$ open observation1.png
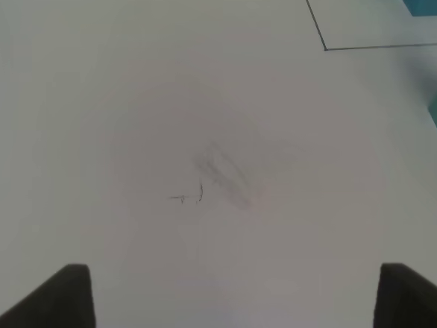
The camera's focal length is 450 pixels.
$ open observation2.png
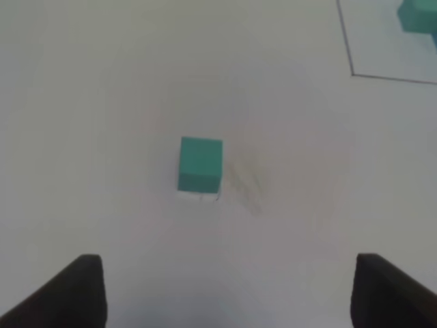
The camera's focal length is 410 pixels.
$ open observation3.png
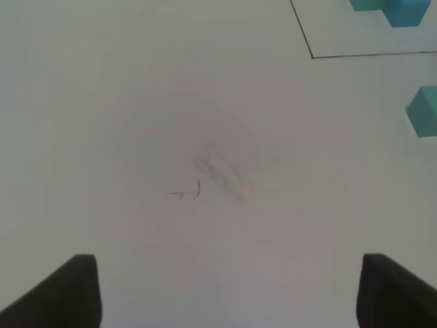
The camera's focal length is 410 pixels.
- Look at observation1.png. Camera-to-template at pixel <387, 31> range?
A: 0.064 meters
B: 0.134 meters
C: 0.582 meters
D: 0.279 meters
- C: 0.582 meters
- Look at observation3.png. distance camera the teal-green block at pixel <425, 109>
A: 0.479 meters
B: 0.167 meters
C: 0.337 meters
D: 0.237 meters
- A: 0.479 meters
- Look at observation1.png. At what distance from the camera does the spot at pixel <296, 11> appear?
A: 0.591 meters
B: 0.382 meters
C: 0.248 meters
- A: 0.591 meters
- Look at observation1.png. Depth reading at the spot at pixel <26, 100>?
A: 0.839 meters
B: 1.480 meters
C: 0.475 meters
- C: 0.475 meters
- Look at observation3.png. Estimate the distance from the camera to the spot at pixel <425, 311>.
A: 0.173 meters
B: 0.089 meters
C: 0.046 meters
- B: 0.089 meters
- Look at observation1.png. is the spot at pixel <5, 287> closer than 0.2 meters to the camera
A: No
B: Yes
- A: No
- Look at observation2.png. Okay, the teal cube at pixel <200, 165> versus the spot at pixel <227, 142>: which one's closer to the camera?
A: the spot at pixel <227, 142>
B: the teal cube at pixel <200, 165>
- B: the teal cube at pixel <200, 165>
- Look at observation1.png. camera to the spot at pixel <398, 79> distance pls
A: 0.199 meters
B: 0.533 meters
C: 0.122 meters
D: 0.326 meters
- B: 0.533 meters
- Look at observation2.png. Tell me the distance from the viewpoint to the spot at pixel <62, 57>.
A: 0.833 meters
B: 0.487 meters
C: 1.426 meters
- B: 0.487 meters
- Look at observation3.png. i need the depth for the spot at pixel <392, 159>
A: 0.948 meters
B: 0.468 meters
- B: 0.468 meters
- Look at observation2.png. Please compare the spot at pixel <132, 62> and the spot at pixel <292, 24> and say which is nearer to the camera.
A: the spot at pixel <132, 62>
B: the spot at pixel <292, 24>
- A: the spot at pixel <132, 62>
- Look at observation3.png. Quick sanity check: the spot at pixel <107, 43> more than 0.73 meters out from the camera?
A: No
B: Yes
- A: No
